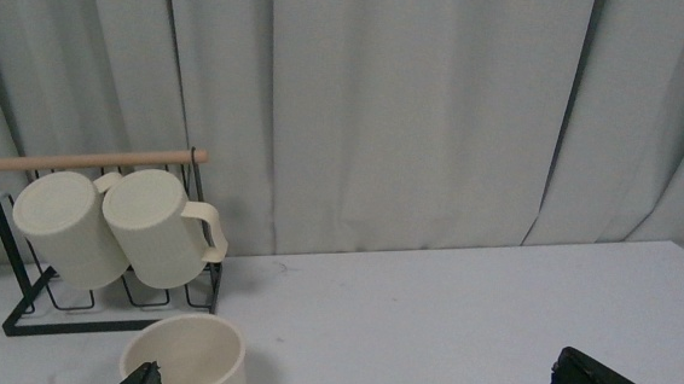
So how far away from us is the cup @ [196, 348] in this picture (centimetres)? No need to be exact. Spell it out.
Forty-one centimetres
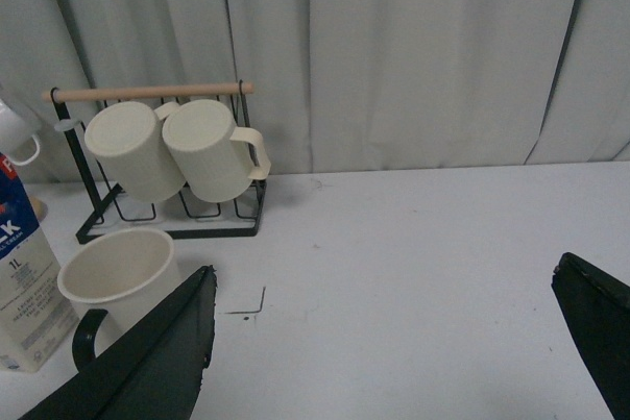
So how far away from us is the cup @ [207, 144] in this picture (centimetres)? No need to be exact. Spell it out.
Forty-two centimetres
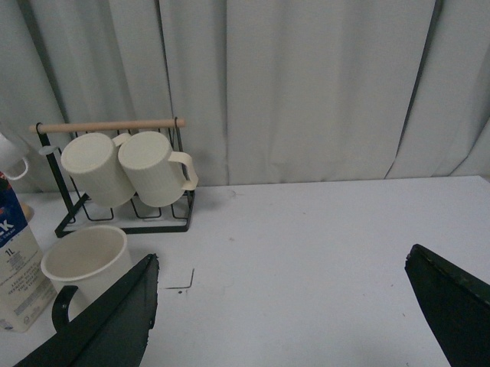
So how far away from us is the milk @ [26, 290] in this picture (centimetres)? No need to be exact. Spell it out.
Thirty-six centimetres
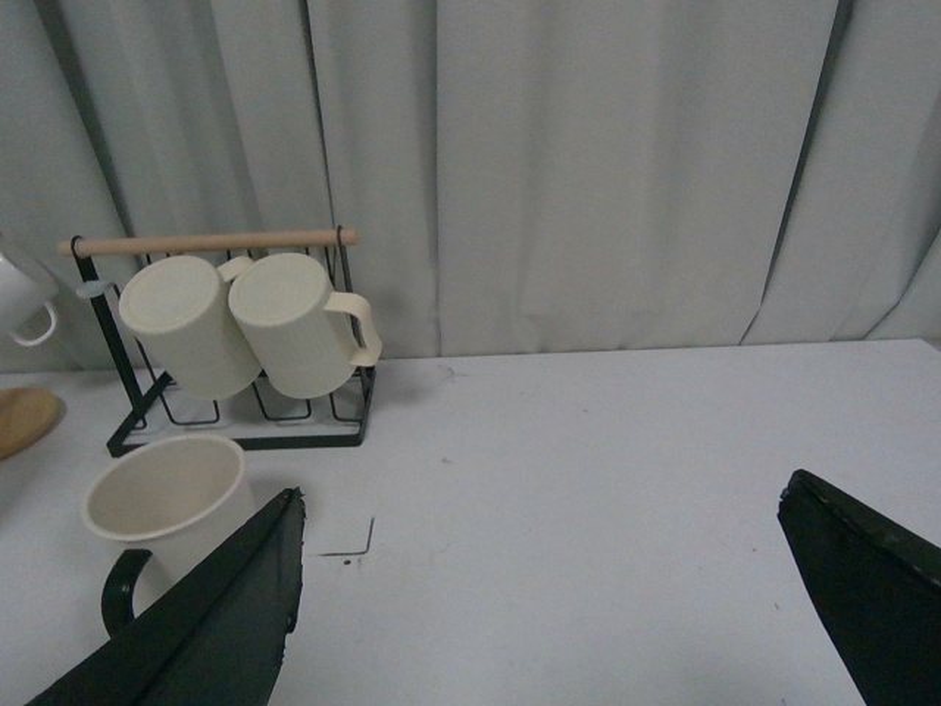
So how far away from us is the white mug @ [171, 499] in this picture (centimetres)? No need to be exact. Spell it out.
Forty centimetres
